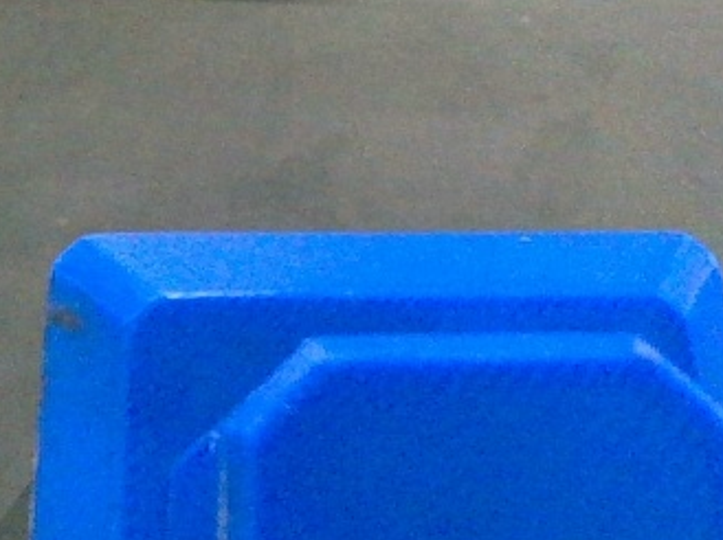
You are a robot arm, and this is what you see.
Q1. point (7, 222) or point (319, 53) nearer to camera
A1. point (7, 222)

Q2. Point (570, 5) from point (319, 53), distance?
A2. 33.3 cm

Q3. Depth of point (614, 339) from the viewer?
A3. 6.5 cm

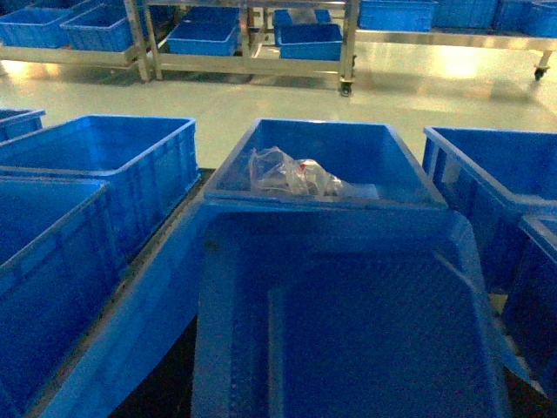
Q4. point (139, 327) or point (15, 381) nearer to camera
A4. point (139, 327)

Q5. Point (103, 392) from point (321, 191), distance?
A5. 58.9 cm

Q6. Depth of point (103, 392) from the viewer?
A6. 25.9 cm

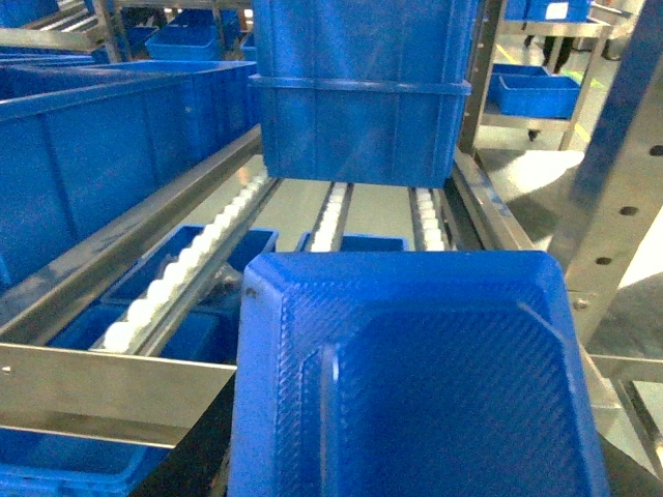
Q7. point (30, 300) or the roller shelf located at (186, 281) nearer to camera
A7. point (30, 300)

Q8. Point (30, 300) from the roller shelf located at (186, 281), distance?
A8. 14.6 cm

Q9. Depth of point (9, 253) from the viewer?
A9. 40.1 cm

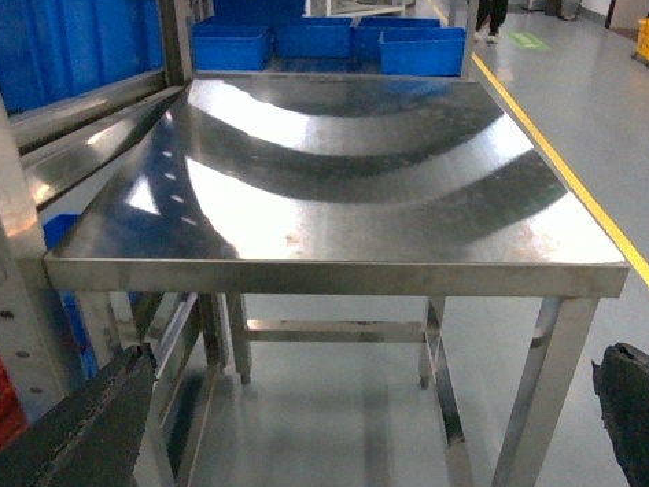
Q10. point (32, 314) or the steel table located at (339, 170) nearer to camera
A10. point (32, 314)

Q11. The steel table located at (339, 170) from point (364, 184), distance?
A11. 4.9 cm

Q12. Depth of point (465, 479) from the viewer?
A12. 99.9 cm

